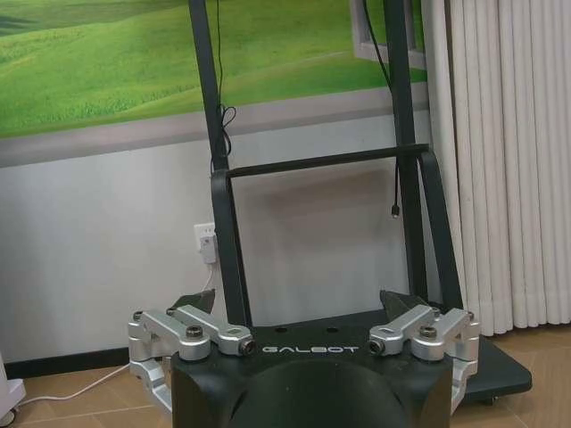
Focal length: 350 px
**how much further is pixel (123,82) than pixel (444,271) from the cam
In cm, please. Tell me briefly.**
by 20 centimetres

**Compute the depth of pixel (366,70) in camera coordinates. In cm, please. Tell me briefly.**
Its depth is about 105 centimetres.

**Need depth of pixel (253,185) from the camera. In cm, please. Tell me briefly.**
About 108 centimetres.

**Estimate how far pixel (366,70) lies from pixel (166,40) in the physical scene. In cm, please. Tell me briefly.**
60 centimetres or so.

**What's the spatial distance between pixel (108,80) and pixel (253,185) (cm)? Tell me briefly.**
approx 53 centimetres

**How far away from the viewer does pixel (108,80) sit (cm)? Tell me briefly.**
About 103 centimetres from the camera.

